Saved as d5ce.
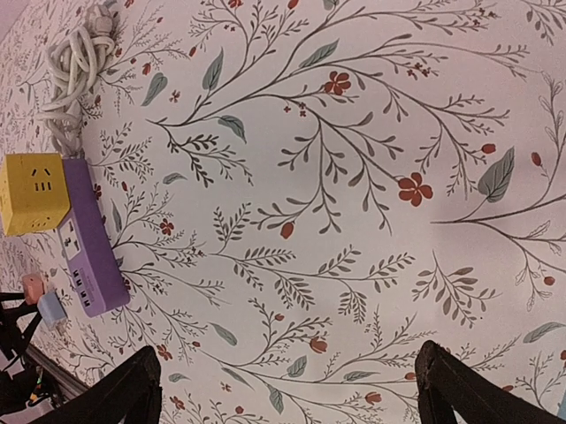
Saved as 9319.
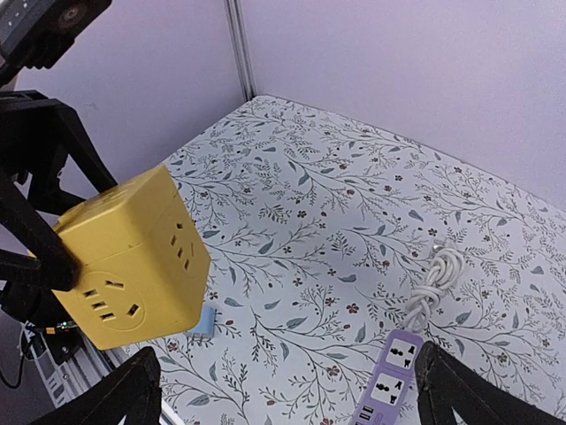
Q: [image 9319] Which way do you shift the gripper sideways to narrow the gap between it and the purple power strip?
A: Right
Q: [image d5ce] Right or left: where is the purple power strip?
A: Left
